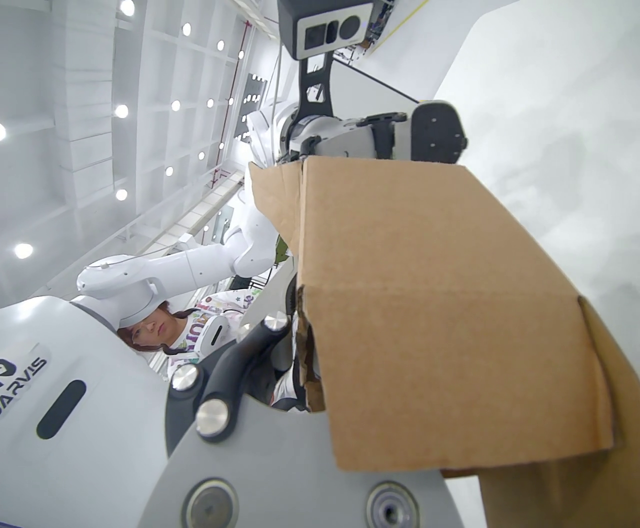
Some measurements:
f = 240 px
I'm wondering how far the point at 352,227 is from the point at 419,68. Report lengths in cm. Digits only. 285.7
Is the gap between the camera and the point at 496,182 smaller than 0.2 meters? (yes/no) No.
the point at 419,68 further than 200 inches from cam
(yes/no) No.
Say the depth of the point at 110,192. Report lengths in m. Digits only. 4.390
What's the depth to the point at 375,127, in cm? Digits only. 19.8
